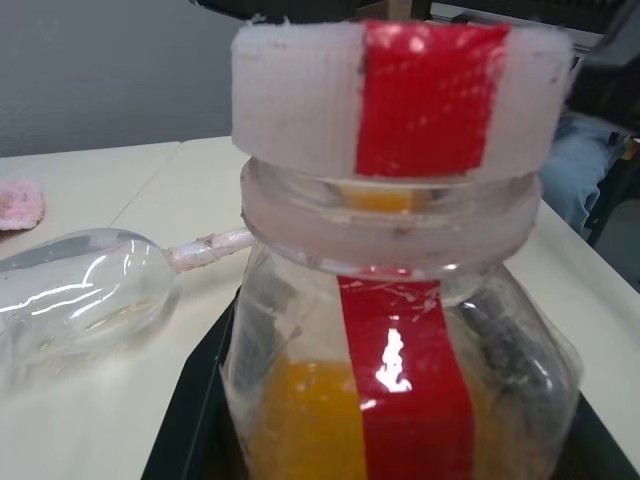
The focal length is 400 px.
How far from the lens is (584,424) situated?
63 millimetres

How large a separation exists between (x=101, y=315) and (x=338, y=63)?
0.197 meters

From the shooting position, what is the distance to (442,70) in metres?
0.062

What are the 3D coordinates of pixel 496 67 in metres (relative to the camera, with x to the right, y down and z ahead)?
(0.027, -0.027, 0.061)

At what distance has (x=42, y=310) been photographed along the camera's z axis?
0.193m

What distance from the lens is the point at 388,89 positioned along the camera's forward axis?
64mm

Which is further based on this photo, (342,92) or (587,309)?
(587,309)

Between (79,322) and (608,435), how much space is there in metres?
0.220

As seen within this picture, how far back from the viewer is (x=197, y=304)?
0.793 ft

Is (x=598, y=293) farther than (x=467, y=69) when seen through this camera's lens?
Yes

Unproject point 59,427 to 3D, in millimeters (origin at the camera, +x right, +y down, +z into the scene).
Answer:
(-122, 87, 181)

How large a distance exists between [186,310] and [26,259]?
8.6 centimetres

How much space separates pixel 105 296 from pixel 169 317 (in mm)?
40

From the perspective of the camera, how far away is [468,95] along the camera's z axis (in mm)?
64

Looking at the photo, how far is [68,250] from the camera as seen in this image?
0.202 m

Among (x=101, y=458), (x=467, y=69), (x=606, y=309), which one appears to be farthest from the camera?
(x=606, y=309)

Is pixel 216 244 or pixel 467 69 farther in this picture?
pixel 216 244

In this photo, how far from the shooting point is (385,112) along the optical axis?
0.218 ft

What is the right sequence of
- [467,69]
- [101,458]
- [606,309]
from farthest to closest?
[606,309] > [101,458] > [467,69]

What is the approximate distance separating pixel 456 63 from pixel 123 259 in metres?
0.199

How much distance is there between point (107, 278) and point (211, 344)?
0.164m

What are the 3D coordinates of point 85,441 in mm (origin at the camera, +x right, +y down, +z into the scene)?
(-106, 90, 174)

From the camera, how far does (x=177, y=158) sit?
1.559ft
